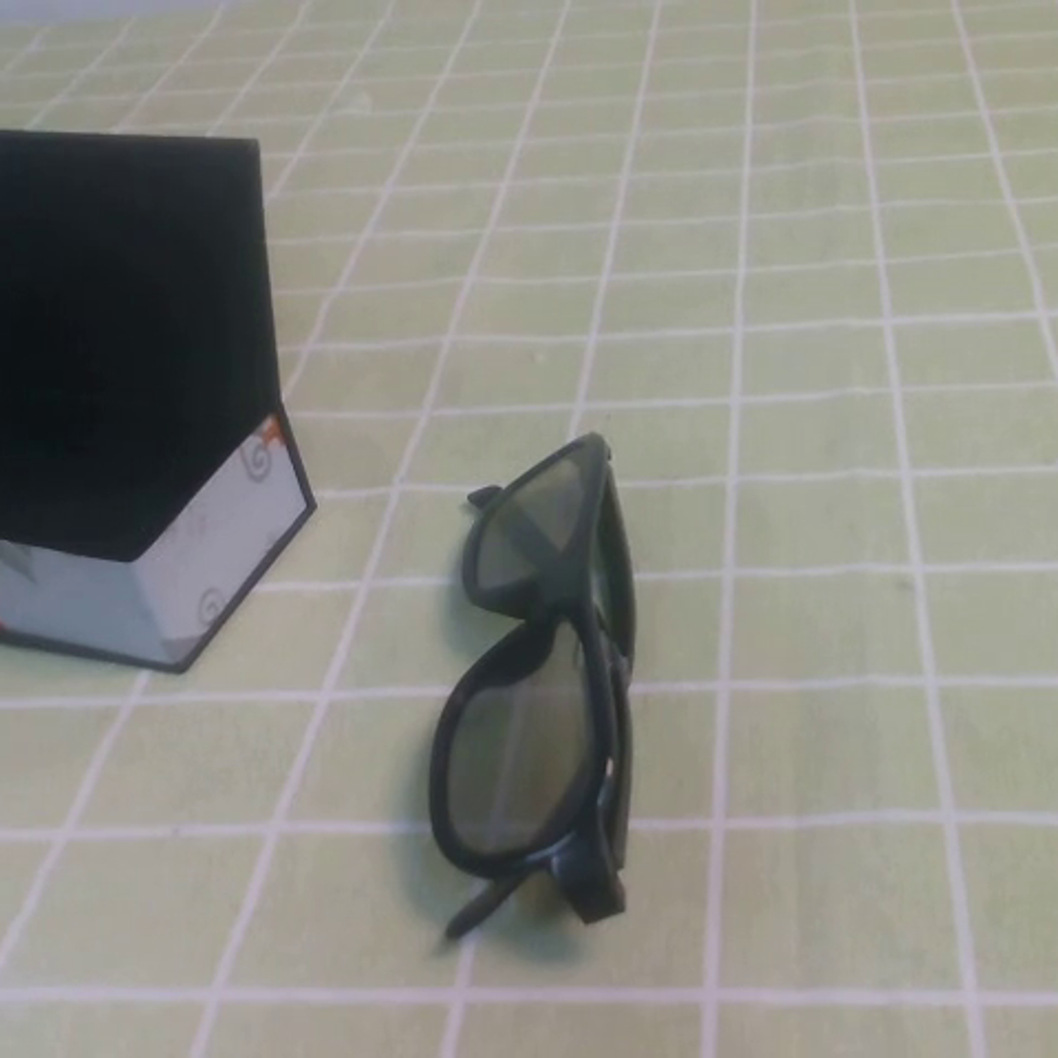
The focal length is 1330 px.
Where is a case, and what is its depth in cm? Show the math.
Location: (137, 375)
Edge pixels: (154, 137), (154, 666)
Size in pixels = 666 - 137 = 529 px
Real size ≈ 13.2 cm
Distance from the camera = focal length * real size / size in pixels = 1330 * 13.2 / 529 = 33.2 cm
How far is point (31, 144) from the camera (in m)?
0.345
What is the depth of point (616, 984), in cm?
26.3
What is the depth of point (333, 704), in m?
0.327
